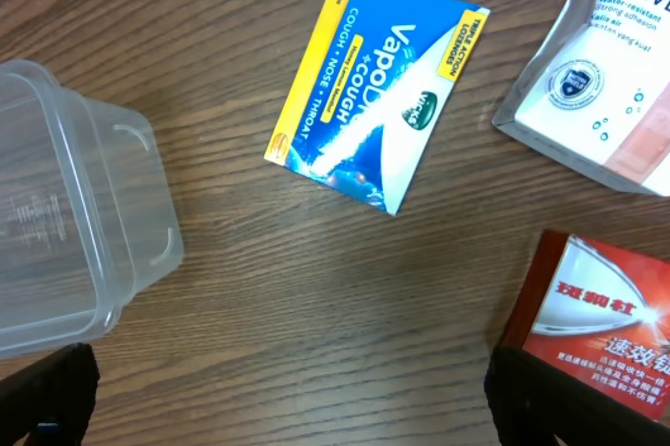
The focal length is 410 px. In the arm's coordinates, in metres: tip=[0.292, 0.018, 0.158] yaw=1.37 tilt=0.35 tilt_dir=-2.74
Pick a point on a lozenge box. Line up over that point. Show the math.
Lozenge box: at (395, 37)
Where the gripper would land: (342, 236)
Error right in the image ≈ 0.026 m
Error up in the image ≈ 0.111 m
Image right, in the arm's axes = (cos(yaw), sin(yaw)) = (cos(1.37), sin(1.37)) = (0.199, 0.980)
Image up, in the arm's axes = (-sin(yaw), cos(yaw)) = (-0.980, 0.199)
Move = error right × image right + error up × image up = 0.026 × (0.199, 0.980) + 0.111 × (-0.980, 0.199) = (-0.104, 0.048) m
New position = tip + move = (0.292, 0.018) + (-0.104, 0.048) = (0.188, 0.066) m
Length of the move = √((-0.104)² + 0.048²) = 0.115 m
Lined up to begin with (within 0.02 m)? 0.115 ≥ 0.02, so no
